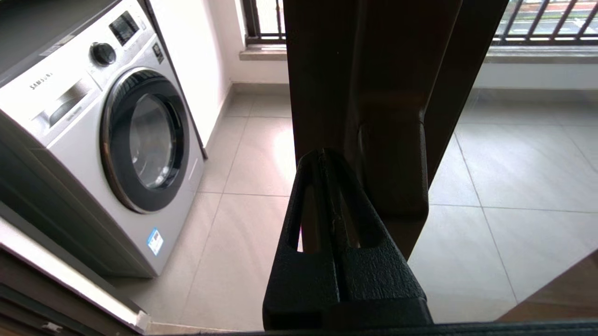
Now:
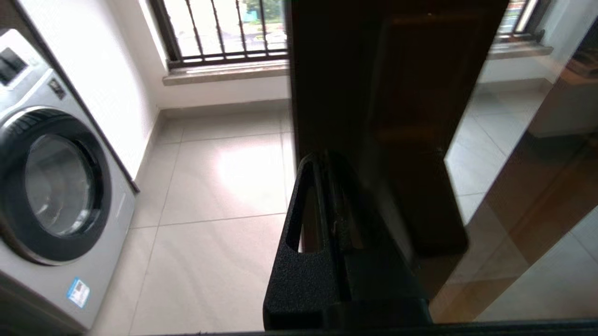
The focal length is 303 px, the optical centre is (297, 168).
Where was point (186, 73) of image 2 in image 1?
[261, 50]
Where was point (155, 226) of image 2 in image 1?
[220, 193]
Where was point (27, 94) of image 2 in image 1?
[136, 55]
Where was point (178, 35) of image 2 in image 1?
[259, 12]
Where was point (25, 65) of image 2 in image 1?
[137, 28]
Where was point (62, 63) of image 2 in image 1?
[162, 30]
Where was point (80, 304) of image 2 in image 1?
[155, 252]
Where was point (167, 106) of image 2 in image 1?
[239, 80]
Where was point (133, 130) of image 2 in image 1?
[209, 100]
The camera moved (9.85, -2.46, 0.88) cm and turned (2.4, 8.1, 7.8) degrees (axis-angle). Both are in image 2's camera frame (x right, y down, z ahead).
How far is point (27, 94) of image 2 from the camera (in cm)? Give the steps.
Same point in image 1: (136, 55)
Lens distortion: small
Corrected for the turn = (136, 55) rotated by (-2.4, -8.1, -7.8) degrees = (64, 87)
Shift in x = 64 - 27 = 37 px
Pixels from centre = 64 - 297 = -233 px
Depth = (focal length * move right - pixels from centre * move ahead) / shift = (303 * 9.85 - (-233) * 0.88) / 37 = (2984.55 - (-205.04)) / 37 = 3189.59 / 37 = 86.2 cm
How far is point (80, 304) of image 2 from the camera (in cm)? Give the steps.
Same point in image 1: (155, 252)
Lens distortion: small
Corrected for the turn = (155, 252) rotated by (-2.4, -8.1, -7.8) degrees = (112, 297)
Shift in x = 112 - 80 = 32 px
Pixels from centre = 112 - 297 = -185 px
Depth = (focal length * move right - pixels from centre * move ahead) / shift = (303 * 9.85 - (-185) * 0.88) / 32 = (2984.55 - (-162.8)) / 32 = 3147.35 / 32 = 98.4 cm
